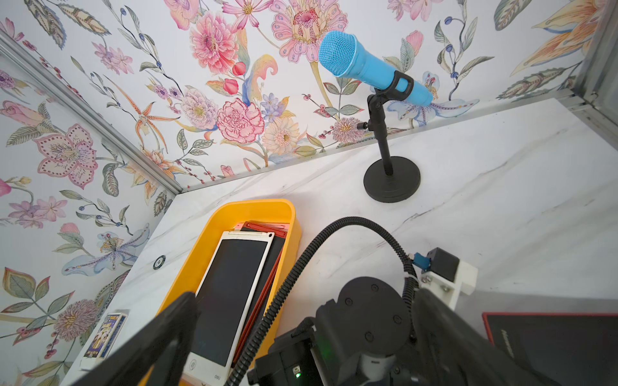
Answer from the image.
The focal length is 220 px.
the white-framed tablet left-right relation to gripper = left
sensor-to-white-framed tablet distance = 43 cm
